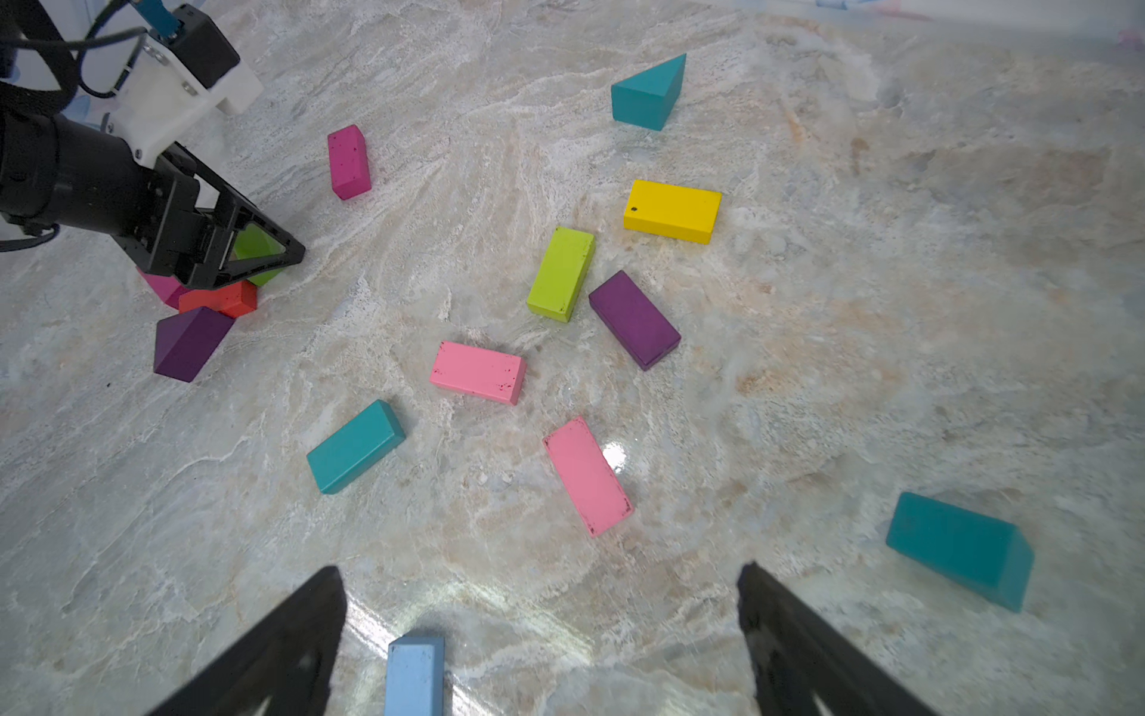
Input: Judging by the image, how wide do you think the pink brick at (602, 503) is? Tell me briefly.
Output: Looks like 2.8 cm.
